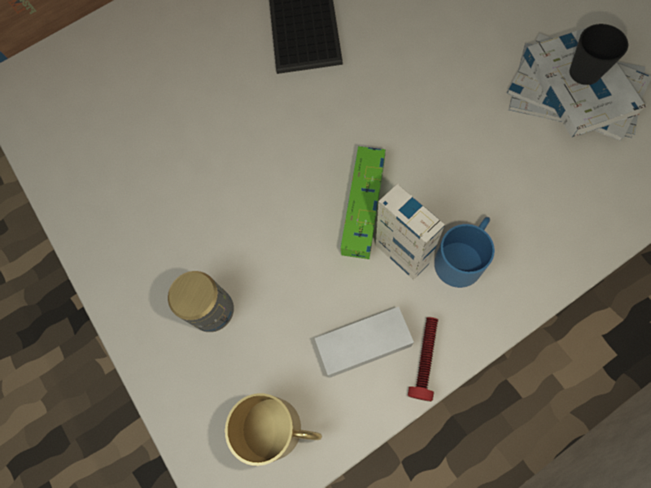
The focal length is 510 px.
distance camera the box located at (407, 231)
A rough figure will do. Don't use digits.
Answer:
six hundred ninety-three millimetres
Looking at this photo, is the point at (536, 107) farther from the camera than the bolt located at (425, 363)?
Answer:
yes
How far off is the mug located at (264, 429) from whoever took this picture? A rough figure will do. Don't use digits.
Answer:
seven hundred seventy-three millimetres
